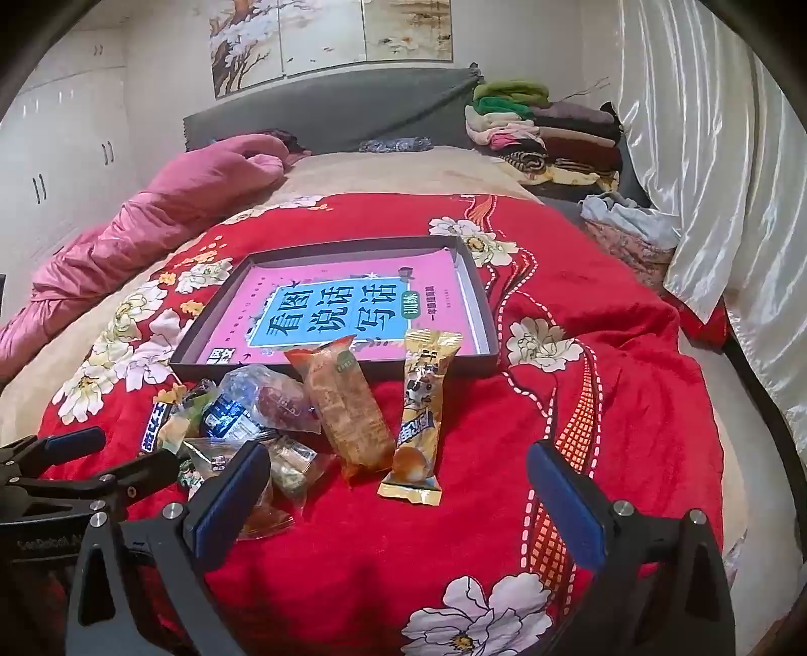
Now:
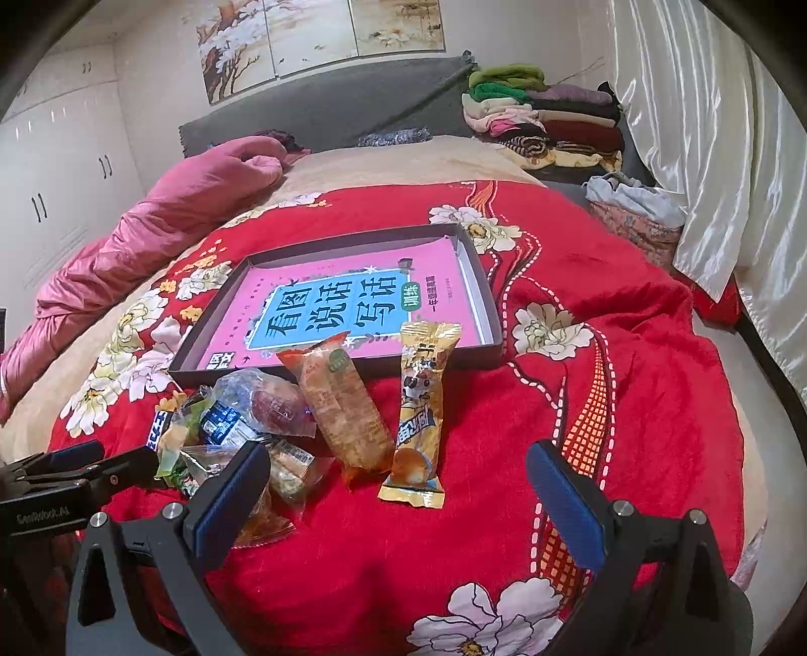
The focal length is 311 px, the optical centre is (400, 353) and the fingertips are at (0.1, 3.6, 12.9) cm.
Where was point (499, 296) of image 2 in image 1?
[496, 309]
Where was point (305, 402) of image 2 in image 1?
[310, 400]
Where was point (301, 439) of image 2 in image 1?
[306, 435]
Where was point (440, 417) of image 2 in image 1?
[439, 419]
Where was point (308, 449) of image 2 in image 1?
[311, 446]
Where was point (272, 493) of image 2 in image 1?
[274, 487]
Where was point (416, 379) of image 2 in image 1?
[419, 382]
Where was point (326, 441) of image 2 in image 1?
[328, 438]
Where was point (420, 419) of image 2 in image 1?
[421, 420]
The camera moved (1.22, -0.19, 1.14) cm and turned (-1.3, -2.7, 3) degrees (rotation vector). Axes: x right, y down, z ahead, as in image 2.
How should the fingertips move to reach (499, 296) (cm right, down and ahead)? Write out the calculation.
Match in image 1: (496, 309)
Lens distortion: too large to triangulate
Depth ≈ 27.9 cm
Right of the camera ≈ 9.4 cm
Down from the camera ≈ -5.3 cm
From the fingertips = (right, down, depth) − fingertips = (9.4, -5.3, 27.9) − (0.1, 3.6, 12.9) = (9.3, -8.9, 15.0) cm
Between the fingers? no
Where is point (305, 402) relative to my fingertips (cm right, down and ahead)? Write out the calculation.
Match in image 1: (310, 400)
Lens distortion: small
Without the rotation = (310, 400) rotated by (1.3, 2.7, -3) degrees = (328, 396)
Disparity in x = 328 − 305 = 23 px
Pixels from centre = 328 − 400 = -72 px
Depth = (focal length × move right − pixels from centre × move ahead) / disparity = (311 × 1.22 − (-72) × 1.14) / 23 = (379.42 − (-82.08)) / 23 = 461.5 / 23 = 20.1 cm
Right of the camera ≈ -6.4 cm
Down from the camera ≈ 3.3 cm
From the fingertips = (right, down, depth) − fingertips = (-6.4, 3.3, 20.1) − (0.1, 3.6, 12.9) = (-6.5, -0.3, 7.2) cm
Between the fingers? no
